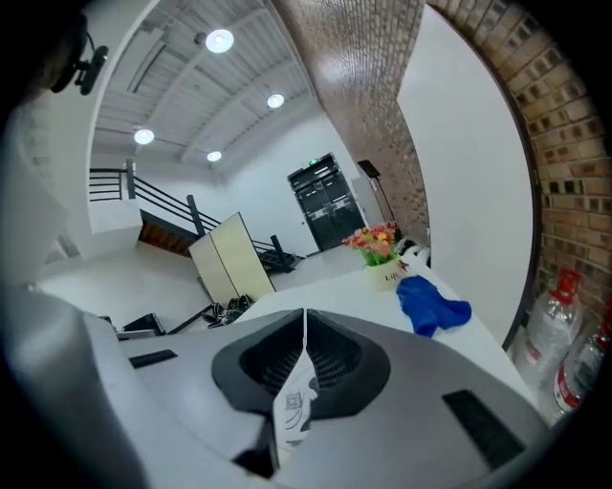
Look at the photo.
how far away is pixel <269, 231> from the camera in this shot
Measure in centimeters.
589.1 cm
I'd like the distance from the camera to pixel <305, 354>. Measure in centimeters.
27.9 cm
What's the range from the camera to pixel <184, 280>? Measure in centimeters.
343.7 cm
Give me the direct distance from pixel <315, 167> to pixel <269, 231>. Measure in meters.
3.158 m
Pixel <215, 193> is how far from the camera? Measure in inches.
214.5 in
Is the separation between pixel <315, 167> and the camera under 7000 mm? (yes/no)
Yes
